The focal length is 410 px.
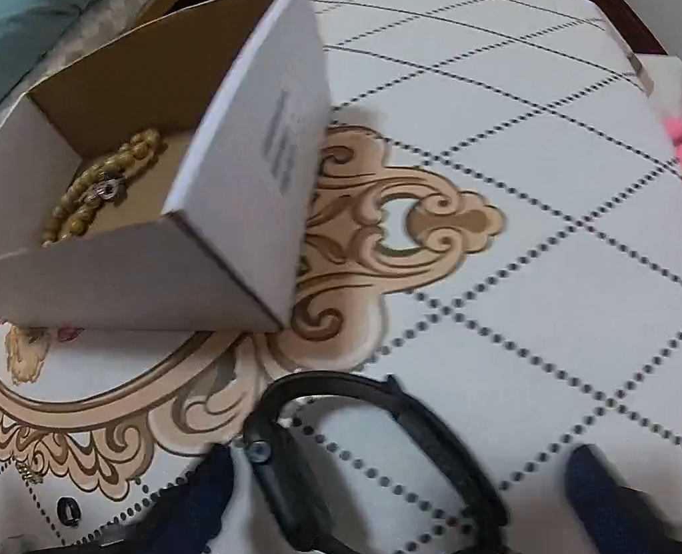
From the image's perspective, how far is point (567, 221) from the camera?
13.6cm

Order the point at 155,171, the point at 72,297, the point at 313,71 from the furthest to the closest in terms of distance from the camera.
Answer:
the point at 155,171
the point at 313,71
the point at 72,297

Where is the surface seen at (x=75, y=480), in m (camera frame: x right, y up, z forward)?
(-0.118, -0.080, 0.133)

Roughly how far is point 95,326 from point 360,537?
0.138 m

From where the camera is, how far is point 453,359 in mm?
123

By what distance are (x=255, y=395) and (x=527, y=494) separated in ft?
0.304

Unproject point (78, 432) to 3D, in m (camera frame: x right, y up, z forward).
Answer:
(-0.117, -0.061, 0.143)

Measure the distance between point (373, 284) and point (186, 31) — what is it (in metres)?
0.140

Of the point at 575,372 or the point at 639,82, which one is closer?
the point at 575,372

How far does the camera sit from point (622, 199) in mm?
135

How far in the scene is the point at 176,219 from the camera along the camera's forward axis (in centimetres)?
8.0

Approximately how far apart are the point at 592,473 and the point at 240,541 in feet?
0.356

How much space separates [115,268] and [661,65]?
2.536ft

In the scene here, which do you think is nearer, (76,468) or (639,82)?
(76,468)

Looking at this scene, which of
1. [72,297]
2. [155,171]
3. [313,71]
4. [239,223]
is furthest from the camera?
[155,171]

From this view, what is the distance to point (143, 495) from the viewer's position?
125 millimetres

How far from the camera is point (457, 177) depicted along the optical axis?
6.08 inches

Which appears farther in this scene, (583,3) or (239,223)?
(583,3)

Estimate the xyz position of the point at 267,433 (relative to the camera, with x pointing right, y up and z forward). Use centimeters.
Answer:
(-1.9, -3.8, 9.6)

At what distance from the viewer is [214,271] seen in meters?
0.100

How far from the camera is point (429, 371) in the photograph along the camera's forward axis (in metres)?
0.123

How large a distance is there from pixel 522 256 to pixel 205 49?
161mm

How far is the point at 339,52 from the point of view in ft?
0.700
